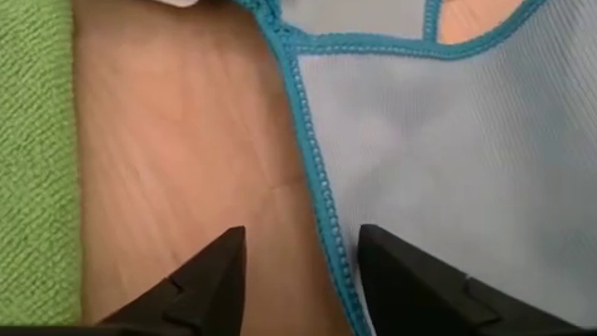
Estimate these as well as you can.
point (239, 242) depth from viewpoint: 9.2 centimetres.
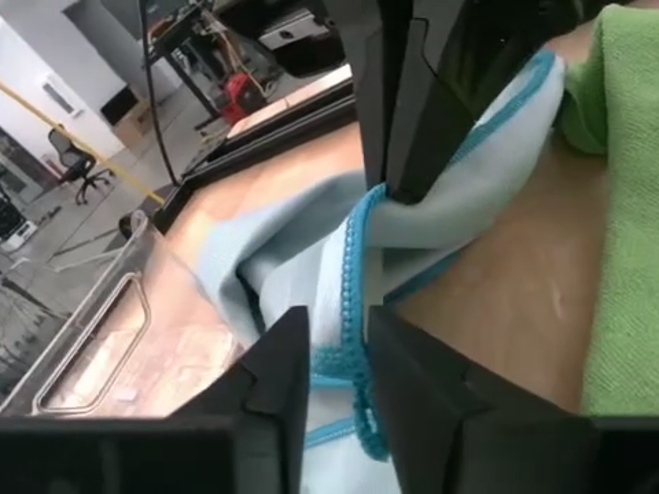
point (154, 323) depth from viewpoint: 39.1 centimetres.
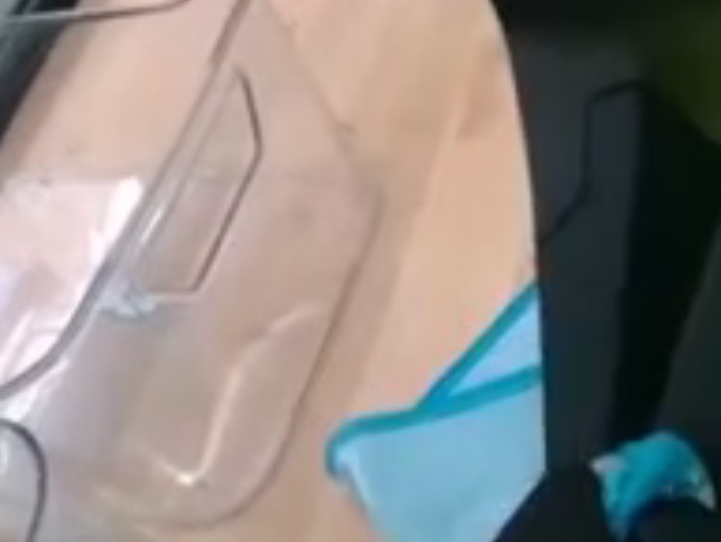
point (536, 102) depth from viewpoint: 12.8 centimetres.
